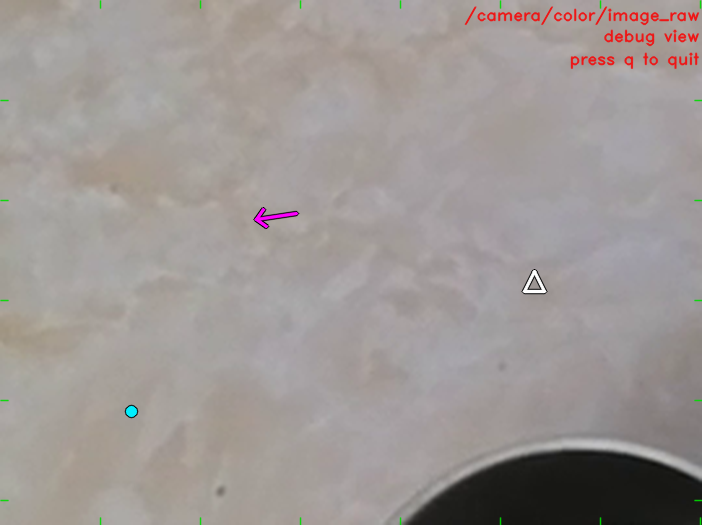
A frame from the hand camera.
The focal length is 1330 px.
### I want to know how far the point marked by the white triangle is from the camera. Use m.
0.317 m

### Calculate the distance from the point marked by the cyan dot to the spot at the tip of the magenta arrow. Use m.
0.060 m

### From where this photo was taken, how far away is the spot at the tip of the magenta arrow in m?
0.348 m

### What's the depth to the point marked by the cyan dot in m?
0.329 m

